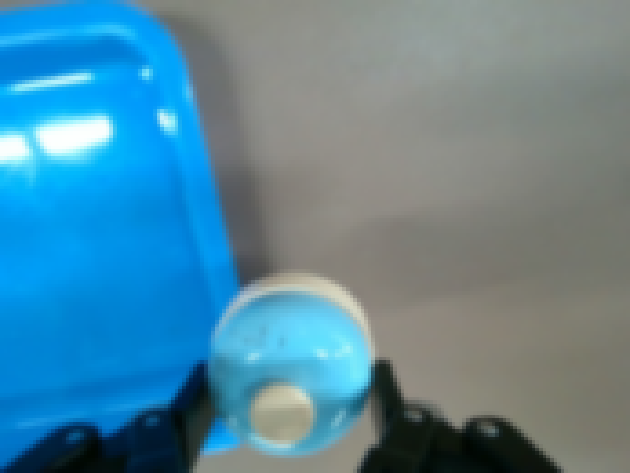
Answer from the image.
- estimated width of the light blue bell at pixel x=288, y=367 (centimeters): 6
